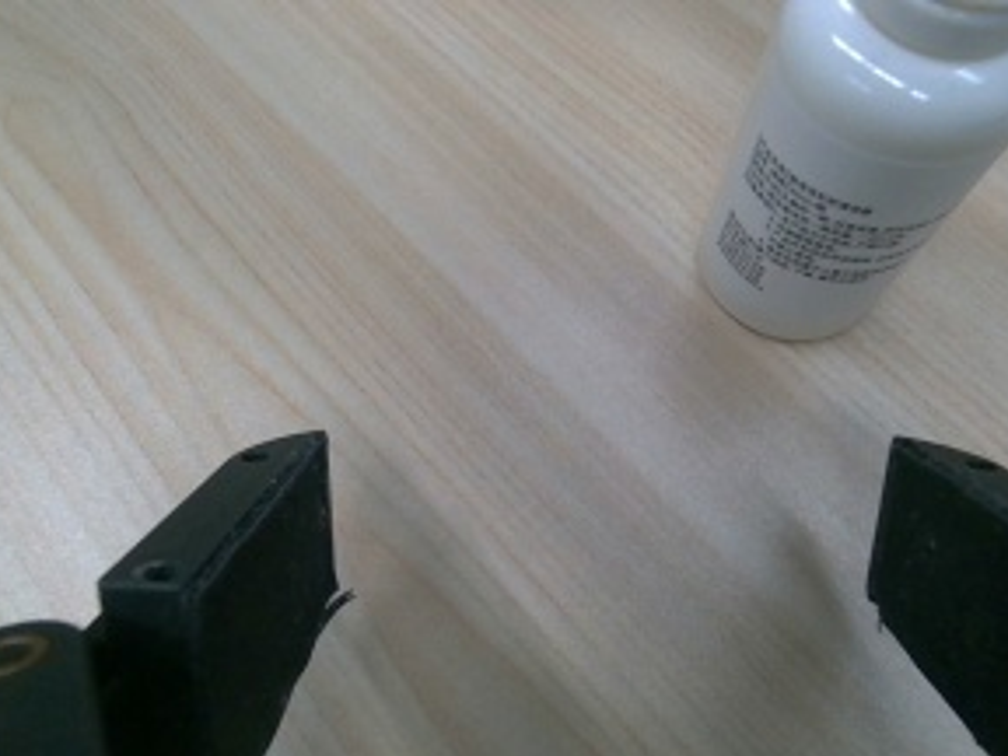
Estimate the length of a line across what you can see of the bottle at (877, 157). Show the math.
Real span ~ 2.7 cm
Edge pixels: (745, 112), (967, 188)
Span in the image = sqrt((967 - 745)**2 + (188 - 112)**2) = 235 px
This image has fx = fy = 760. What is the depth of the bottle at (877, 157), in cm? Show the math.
Depth = focal length * real span / span in the image = 760 * 2.7 / 235 = 8.7 cm
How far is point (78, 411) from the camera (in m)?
0.120
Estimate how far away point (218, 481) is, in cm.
7.8
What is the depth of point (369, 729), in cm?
10.5
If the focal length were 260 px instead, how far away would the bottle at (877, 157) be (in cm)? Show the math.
Depth = focal length * real span / span in the image = 260 * 2.7 / 235 = 3.0 cm
